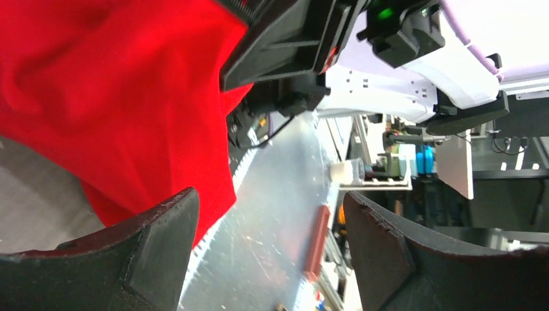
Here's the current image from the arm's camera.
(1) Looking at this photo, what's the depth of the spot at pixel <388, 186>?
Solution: It's 115.1 inches away.
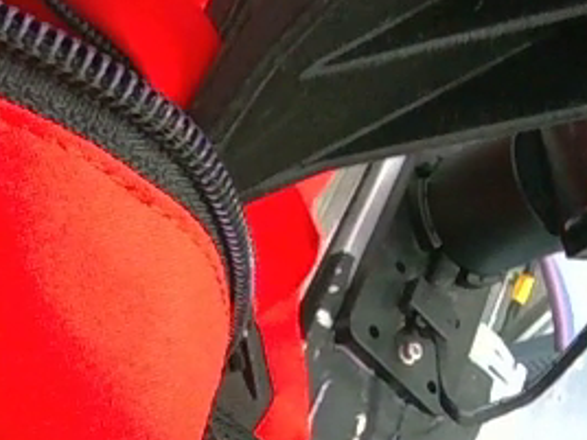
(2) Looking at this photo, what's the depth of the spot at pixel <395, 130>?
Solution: It's 6.6 inches away.
